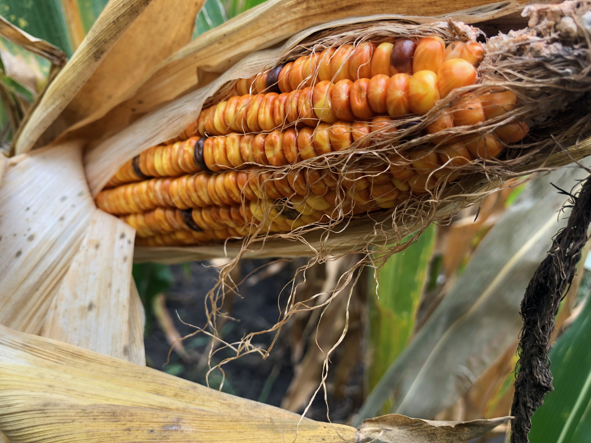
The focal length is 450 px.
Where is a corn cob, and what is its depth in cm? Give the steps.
Position in the image: (343, 87)
Endpoints: (178, 139), (483, 56)
Apparent span = sqrt((483 - 178)^2 + (139 - 56)^2) = 316 px
Physical span ≈ 11.5 cm
Depth = focal length * physical span / apparent span = 450 * 11.5 / 316 = 16.4 cm
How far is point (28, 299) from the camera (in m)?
0.21
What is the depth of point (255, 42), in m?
0.20
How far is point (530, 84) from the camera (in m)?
0.14
